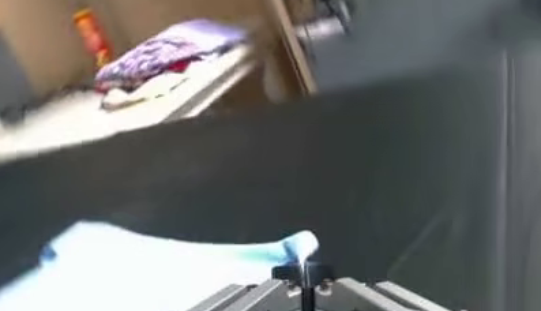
- Say whether the spot at [8, 81] sits closer to the lens than the spot at [536, 268] does.
- No.
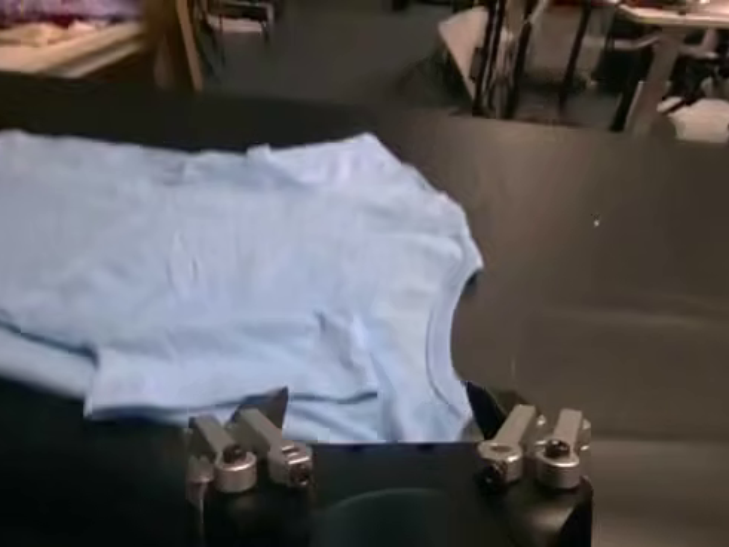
- Say whether the spot at [422, 305] sits closer to the lens than the spot at [322, 24] does.
- Yes.
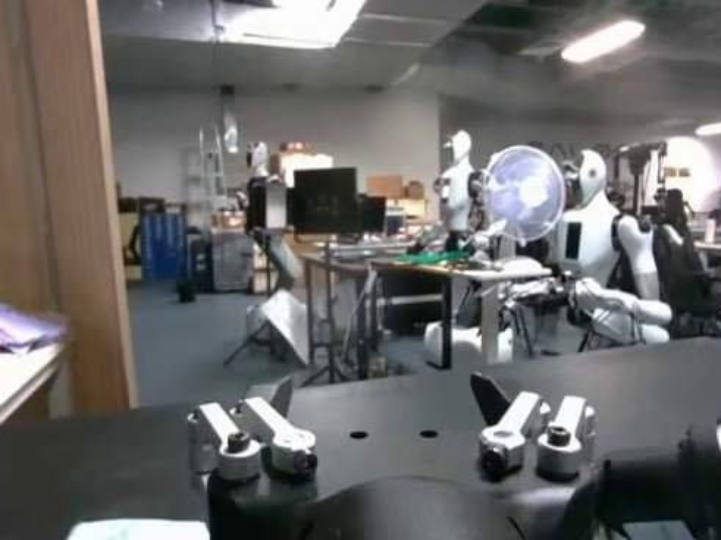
- Say whether the spot at [361, 405] sits closer to the lens than the spot at [680, 22] does.
- Yes.
